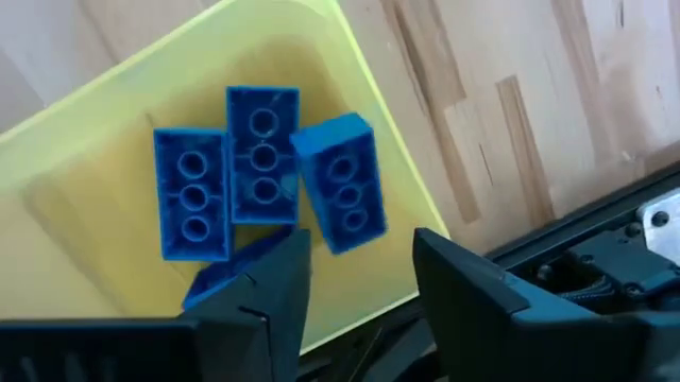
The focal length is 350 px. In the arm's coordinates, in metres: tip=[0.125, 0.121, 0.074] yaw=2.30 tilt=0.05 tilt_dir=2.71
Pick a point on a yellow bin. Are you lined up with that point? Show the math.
Yellow bin: at (83, 266)
Spot straight below the gripper: (349, 168)
Offset right in the picture ~ -0.154 m
Offset up in the picture ~ -0.055 m
Picture right, in the arm's axes = (cos(yaw), sin(yaw)) = (cos(2.30), sin(2.30)) = (-0.666, 0.746)
Picture up, in the arm's axes = (-sin(yaw), cos(yaw)) = (-0.746, -0.666)
Move = offset right * picture right + offset up * picture up = -0.154 * (-0.666, 0.746) + (-0.055) * (-0.746, -0.666) = (0.144, -0.078) m
New position = tip + move = (0.125, 0.121) + (0.144, -0.078) = (0.269, 0.043) m
Distance to move = sqrt(0.144**2 + (-0.078)**2) = 0.164 m
Lined up (within 0.02 m)? 0.164 >= 0.02, so no
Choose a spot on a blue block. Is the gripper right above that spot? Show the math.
Blue block: at (262, 107)
Spot straight below the gripper: (349, 168)
Offset right in the picture ~ -0.038 m
Offset up in the picture ~ 0.038 m
Picture right, in the arm's axes = (cos(yaw), sin(yaw)) = (cos(2.30), sin(2.30)) = (-0.666, 0.746)
Picture up, in the arm's axes = (-sin(yaw), cos(yaw)) = (-0.746, -0.666)
Move = offset right * picture right + offset up * picture up = -0.038 * (-0.666, 0.746) + 0.038 * (-0.746, -0.666) = (-0.003, -0.054) m
New position = tip + move = (0.125, 0.121) + (-0.003, -0.054) = (0.122, 0.067) m
Distance to move = sqrt((-0.003)**2 + (-0.054)**2) = 0.054 m
Lined up (within 0.02 m)? 0.054 >= 0.02, so no
